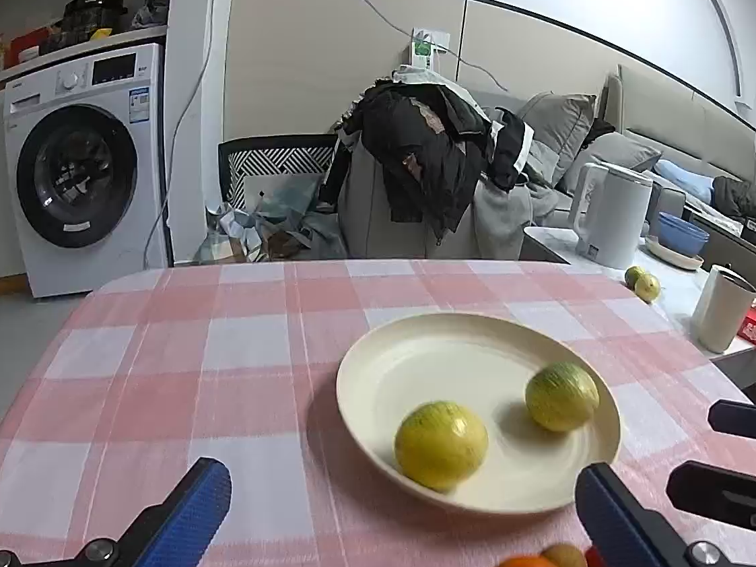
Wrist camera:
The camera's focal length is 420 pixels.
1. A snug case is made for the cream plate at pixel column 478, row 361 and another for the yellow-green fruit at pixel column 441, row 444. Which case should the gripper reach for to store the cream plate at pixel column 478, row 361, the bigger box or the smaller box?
the bigger box
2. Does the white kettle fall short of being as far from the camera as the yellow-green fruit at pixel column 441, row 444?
no
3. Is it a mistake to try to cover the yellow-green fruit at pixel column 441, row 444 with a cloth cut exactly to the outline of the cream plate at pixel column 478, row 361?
no
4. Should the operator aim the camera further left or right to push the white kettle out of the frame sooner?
left
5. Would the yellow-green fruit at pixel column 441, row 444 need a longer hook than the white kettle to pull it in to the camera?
no
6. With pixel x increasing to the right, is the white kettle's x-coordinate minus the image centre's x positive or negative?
positive
